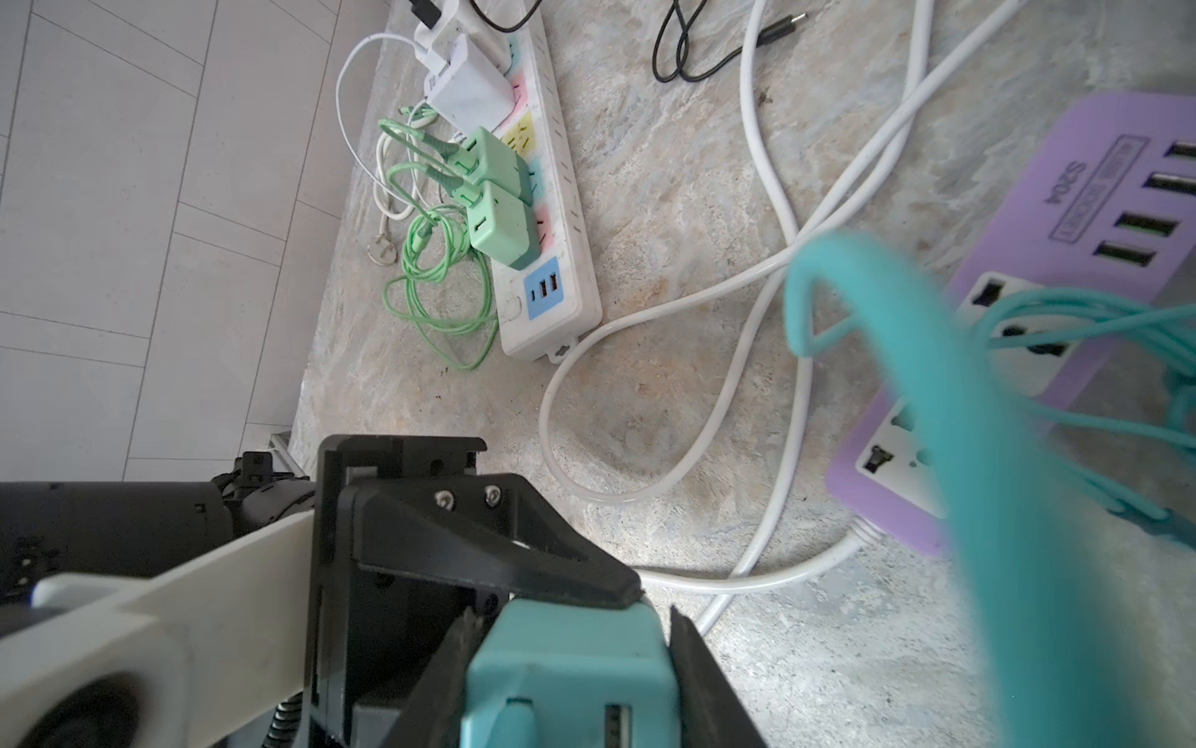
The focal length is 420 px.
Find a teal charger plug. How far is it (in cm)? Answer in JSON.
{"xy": [569, 680], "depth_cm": 7.3}
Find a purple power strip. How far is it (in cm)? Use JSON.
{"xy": [1068, 214], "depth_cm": 14.6}
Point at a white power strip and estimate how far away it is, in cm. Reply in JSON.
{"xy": [569, 214], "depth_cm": 30.7}
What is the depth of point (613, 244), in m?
0.308
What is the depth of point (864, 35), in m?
0.219
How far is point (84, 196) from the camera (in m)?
0.496
